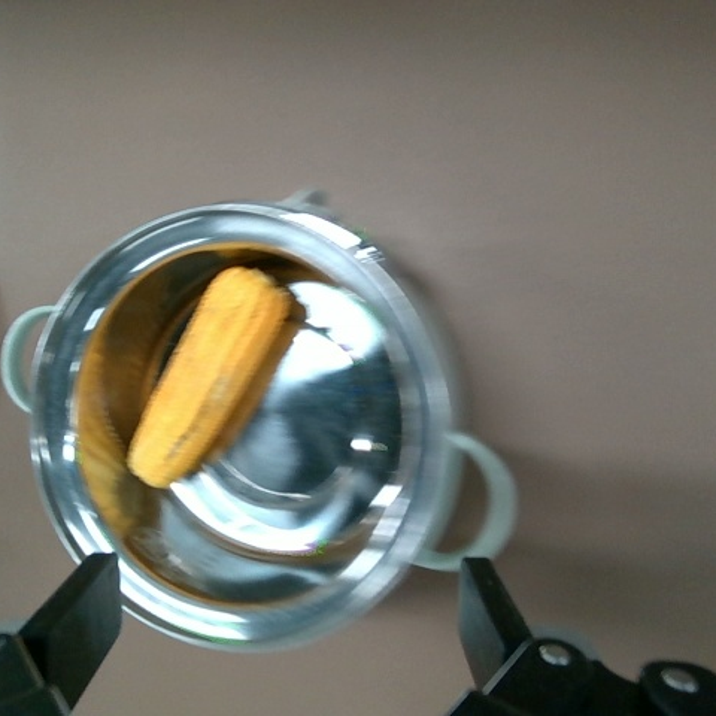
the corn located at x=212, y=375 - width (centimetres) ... 6.4
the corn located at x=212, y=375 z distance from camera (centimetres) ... 34.8
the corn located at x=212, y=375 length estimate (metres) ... 0.148
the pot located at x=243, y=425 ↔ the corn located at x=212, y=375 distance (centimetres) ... 5.5
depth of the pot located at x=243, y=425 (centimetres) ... 38.9
